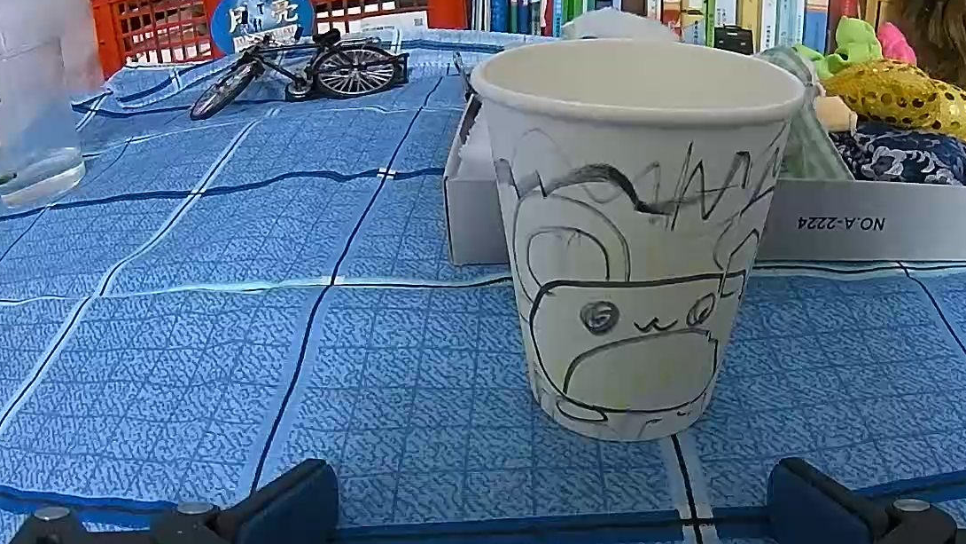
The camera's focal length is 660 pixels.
* **the scribbled cup at pixel [637, 159]_width:** 6 centimeters.
* **est. length of the scribbled cup at pixel [637, 159]:** 10 centimeters.
